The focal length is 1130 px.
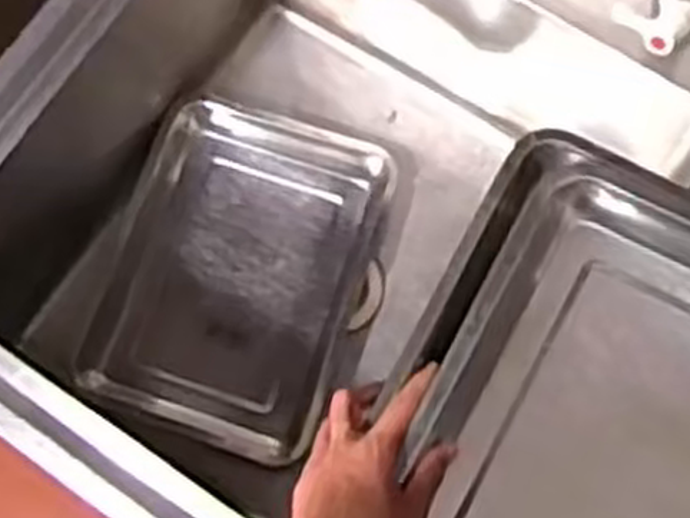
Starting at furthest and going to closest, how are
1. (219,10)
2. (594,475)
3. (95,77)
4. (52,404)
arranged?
(219,10), (95,77), (52,404), (594,475)

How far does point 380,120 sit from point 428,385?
0.542 meters

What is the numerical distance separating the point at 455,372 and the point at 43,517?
3.066ft

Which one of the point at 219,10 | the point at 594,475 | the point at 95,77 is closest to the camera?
the point at 594,475

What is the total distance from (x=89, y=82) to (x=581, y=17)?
18.18 inches

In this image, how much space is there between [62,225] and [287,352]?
273mm

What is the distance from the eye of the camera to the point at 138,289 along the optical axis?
1.198 metres

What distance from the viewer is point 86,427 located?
951mm

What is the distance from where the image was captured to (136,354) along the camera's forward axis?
1.189 m

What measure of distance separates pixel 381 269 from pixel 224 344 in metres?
0.186

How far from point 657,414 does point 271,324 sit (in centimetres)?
49.6

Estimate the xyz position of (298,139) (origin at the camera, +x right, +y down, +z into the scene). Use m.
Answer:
(-0.052, -0.132, 1.247)

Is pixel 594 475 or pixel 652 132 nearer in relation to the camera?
pixel 594 475

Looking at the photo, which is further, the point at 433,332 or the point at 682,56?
the point at 682,56

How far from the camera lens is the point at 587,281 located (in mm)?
846

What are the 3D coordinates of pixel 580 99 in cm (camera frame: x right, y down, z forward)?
(25.3, -17.2, 121.7)

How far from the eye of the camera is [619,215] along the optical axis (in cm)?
84.1

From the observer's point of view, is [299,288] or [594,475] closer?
[594,475]

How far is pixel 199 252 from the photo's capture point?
1.216 m

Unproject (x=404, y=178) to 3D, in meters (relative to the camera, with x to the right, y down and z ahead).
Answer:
(0.064, -0.088, 1.231)

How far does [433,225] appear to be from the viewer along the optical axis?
1.232 m

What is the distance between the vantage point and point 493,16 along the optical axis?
112.8 centimetres

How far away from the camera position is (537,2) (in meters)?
1.047
